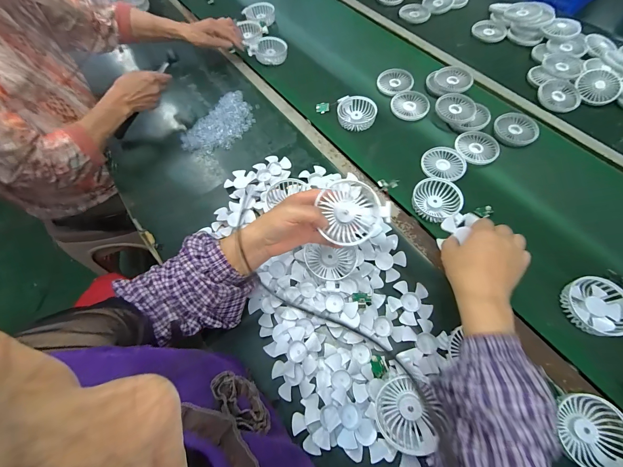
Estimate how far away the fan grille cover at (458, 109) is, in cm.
65.1
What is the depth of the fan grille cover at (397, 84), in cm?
71.1
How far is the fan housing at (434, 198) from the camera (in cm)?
54.4
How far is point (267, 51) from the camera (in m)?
0.76
